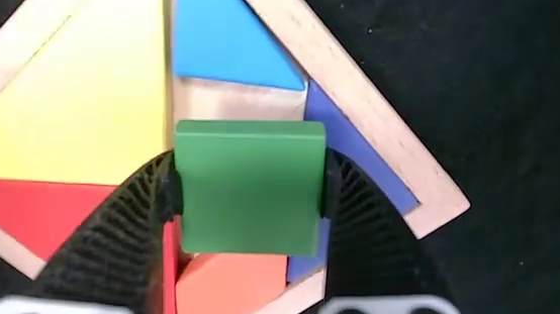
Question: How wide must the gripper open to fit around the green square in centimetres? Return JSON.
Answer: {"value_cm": 3.7}

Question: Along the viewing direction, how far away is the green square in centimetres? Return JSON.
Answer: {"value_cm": 11.7}

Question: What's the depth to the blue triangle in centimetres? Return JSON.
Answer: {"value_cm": 11.4}

